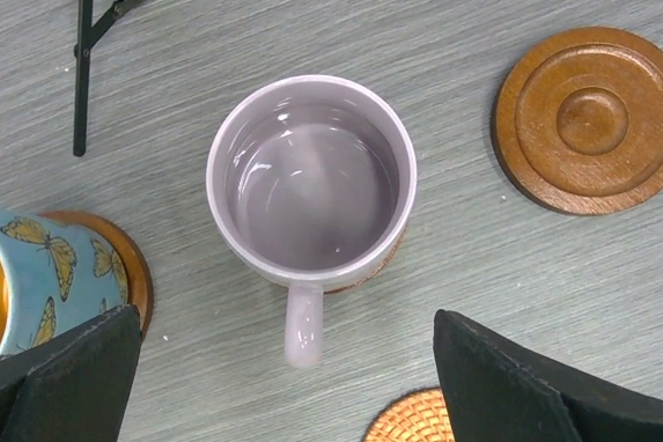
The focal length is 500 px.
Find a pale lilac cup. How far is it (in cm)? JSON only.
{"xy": [312, 157], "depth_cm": 29.6}
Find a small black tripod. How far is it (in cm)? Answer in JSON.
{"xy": [132, 1], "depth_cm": 31.3}
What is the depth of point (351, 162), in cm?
29.5
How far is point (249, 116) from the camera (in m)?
0.226
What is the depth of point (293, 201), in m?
0.300
